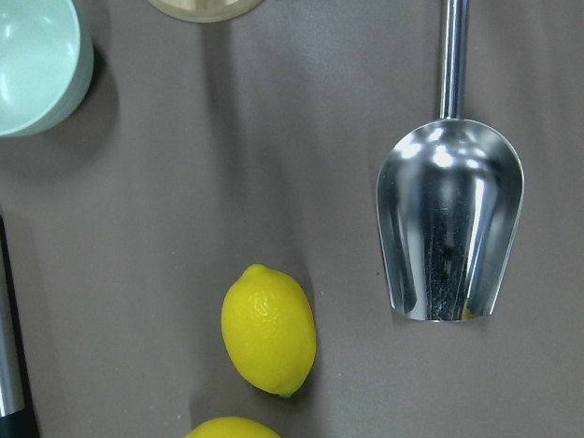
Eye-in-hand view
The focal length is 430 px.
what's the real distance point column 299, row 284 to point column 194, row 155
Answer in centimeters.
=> It comes to 13.8 centimeters.
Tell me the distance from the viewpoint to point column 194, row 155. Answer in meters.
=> 0.361 meters, roughly.
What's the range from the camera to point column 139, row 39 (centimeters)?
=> Point column 139, row 39 sits about 37.1 centimeters away.
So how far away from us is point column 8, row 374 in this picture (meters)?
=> About 0.352 meters from the camera.
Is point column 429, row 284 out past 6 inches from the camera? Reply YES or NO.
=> YES
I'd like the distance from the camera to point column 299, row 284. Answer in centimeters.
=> Its depth is about 34.6 centimeters.
